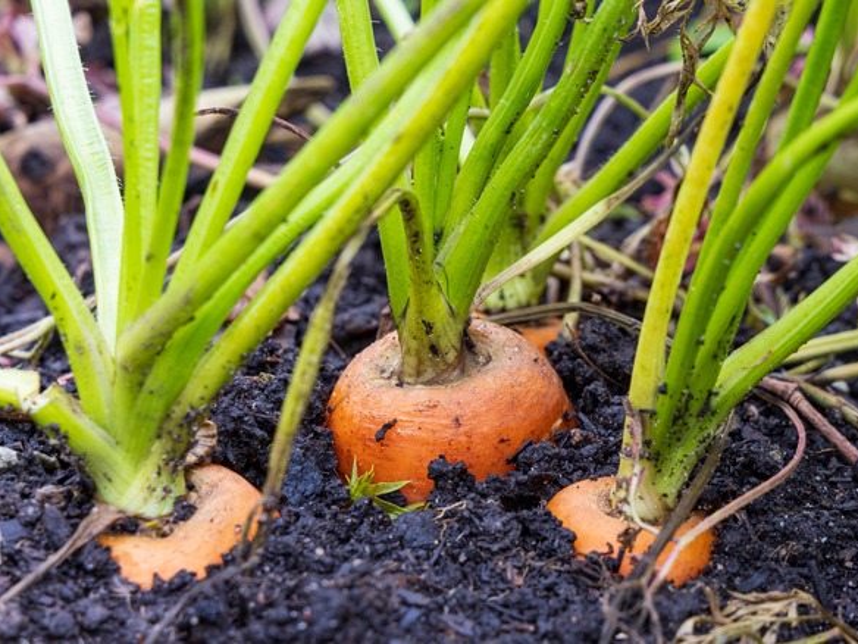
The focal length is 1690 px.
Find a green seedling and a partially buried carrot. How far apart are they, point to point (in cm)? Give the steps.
Green seedling: at (378, 491), depth ≈ 31.9 cm
Partially buried carrot: at (445, 410), depth ≈ 31.7 cm
Offset across the image ≈ 2.0 cm
Depth offset = 31.9 - 31.7 = 0.2 cm
Straight-line distance = √(offset across the image² + depth offset²) = √(2.0² + 0.2²) = 2.0 cm
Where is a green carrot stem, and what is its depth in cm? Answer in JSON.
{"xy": [851, 272], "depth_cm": 29.4}
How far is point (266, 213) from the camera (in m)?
0.272
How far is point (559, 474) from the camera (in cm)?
32.0
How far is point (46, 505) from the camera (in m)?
0.301
